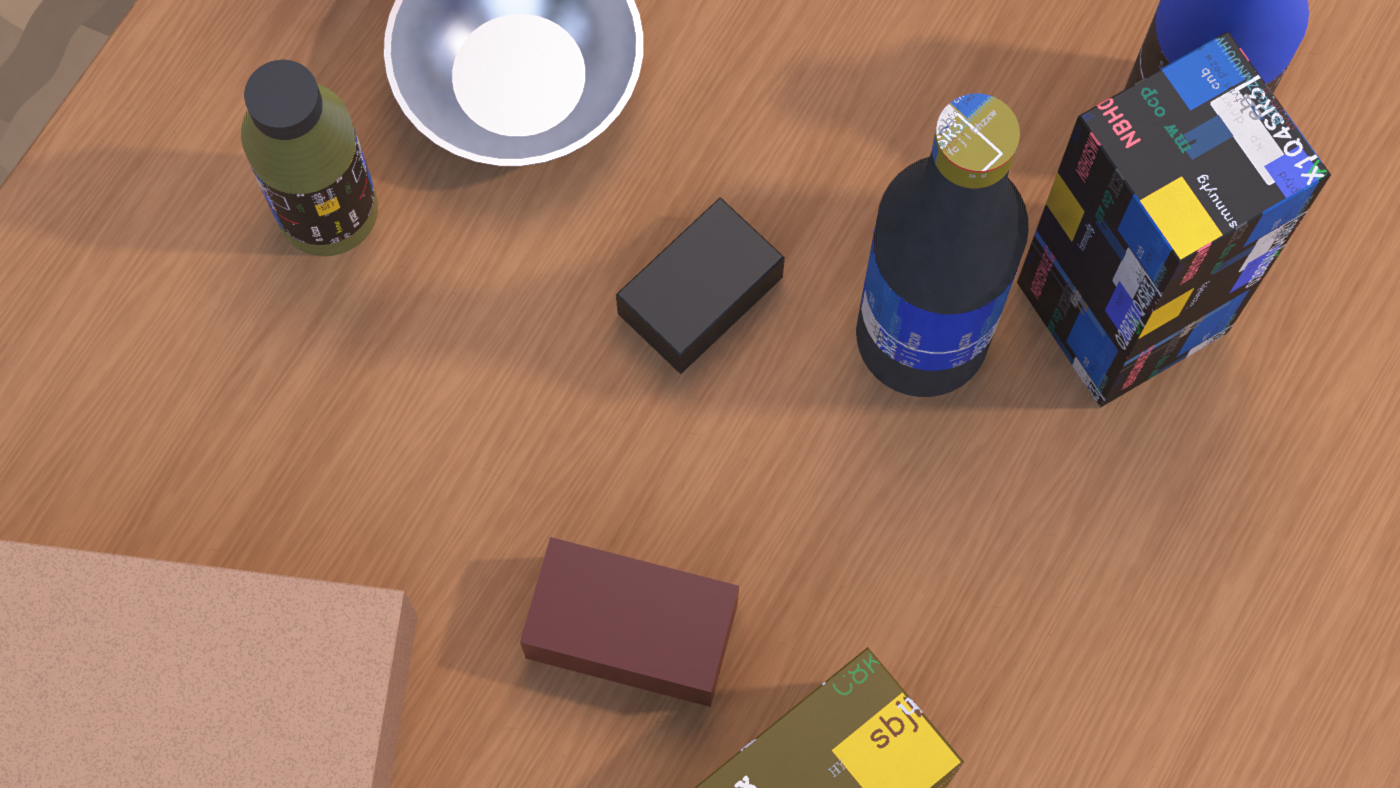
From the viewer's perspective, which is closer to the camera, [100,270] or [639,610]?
[639,610]

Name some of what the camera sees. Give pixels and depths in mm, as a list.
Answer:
- bowl (513,73): 1142 mm
- block (630,621): 1034 mm

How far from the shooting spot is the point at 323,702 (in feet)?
3.308

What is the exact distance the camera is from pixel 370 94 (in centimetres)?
114.3

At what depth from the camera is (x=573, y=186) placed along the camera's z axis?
113.0 cm

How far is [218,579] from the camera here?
102.3 centimetres

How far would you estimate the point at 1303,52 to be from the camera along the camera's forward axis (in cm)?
114.9

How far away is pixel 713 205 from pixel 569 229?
7.1 centimetres

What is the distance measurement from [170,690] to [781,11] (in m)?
0.419

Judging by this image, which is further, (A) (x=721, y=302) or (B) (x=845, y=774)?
(A) (x=721, y=302)

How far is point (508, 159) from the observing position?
3.591ft

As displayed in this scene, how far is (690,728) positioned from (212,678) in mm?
202

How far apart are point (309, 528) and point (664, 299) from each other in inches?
7.28

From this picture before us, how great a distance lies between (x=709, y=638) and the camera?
40.63 inches

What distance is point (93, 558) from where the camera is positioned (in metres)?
1.026

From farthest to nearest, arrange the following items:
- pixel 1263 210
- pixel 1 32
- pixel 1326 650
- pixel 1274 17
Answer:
pixel 1 32, pixel 1326 650, pixel 1274 17, pixel 1263 210

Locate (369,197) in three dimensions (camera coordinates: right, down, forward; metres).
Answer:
(-0.147, -0.087, 1.100)

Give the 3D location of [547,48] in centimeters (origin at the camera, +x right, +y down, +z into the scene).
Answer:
(-7.1, -16.0, 114.5)
